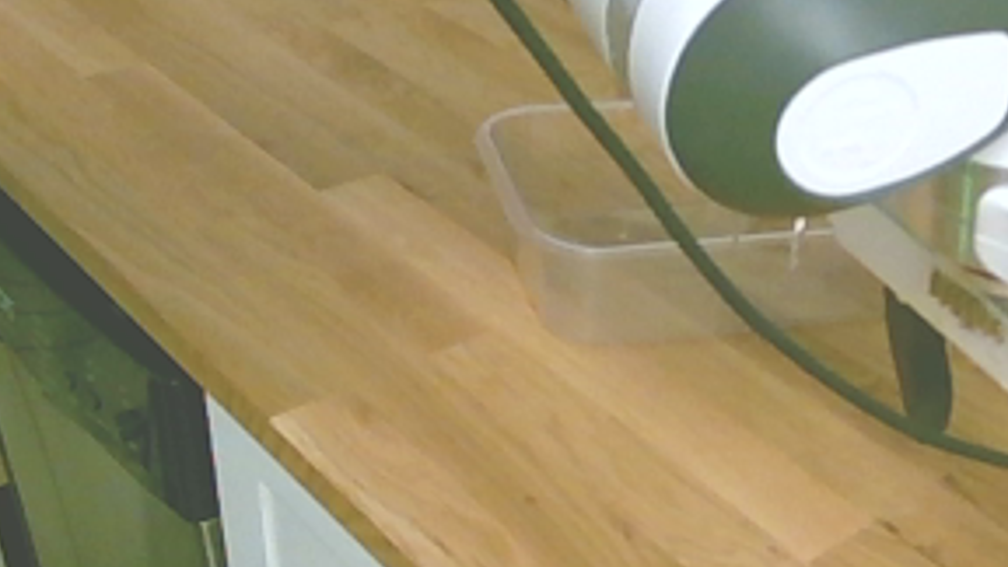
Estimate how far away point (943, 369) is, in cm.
60.3
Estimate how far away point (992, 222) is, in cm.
43.8
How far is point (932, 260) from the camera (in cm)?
52.7
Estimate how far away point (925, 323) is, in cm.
57.4
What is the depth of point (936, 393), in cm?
61.2
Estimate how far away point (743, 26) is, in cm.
34.6
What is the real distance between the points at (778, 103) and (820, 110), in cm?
1.2
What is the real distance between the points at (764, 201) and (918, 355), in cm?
22.8
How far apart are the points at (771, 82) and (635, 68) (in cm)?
5.0
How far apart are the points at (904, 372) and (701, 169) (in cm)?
25.8
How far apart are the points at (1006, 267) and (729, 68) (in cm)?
14.2
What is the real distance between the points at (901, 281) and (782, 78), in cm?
22.1
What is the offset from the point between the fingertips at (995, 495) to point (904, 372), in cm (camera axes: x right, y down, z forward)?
-4.2, -5.5, -0.5
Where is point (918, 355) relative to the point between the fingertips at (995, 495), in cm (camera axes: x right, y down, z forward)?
-3.9, -6.2, -2.4
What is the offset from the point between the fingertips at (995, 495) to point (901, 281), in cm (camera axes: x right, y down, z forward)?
-5.2, -9.0, -5.8
